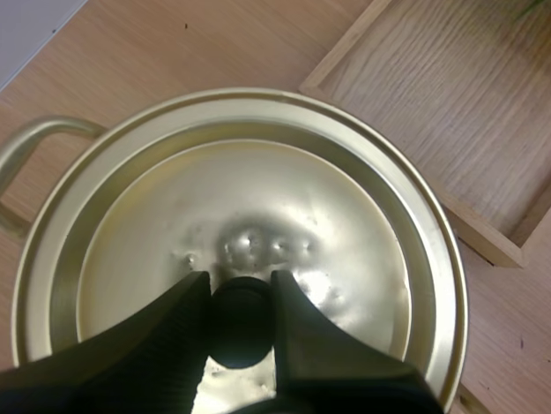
How far is the spot at 521,170 from me, looking through this camera? -> 20.7 cm.
How far away from the viewer does the tray at 473,231 sit? -> 19.2 cm.
Depth ordering question: the spot at 502,42 in front of the spot at 257,241 relative to the camera? Answer yes or no. -> No.
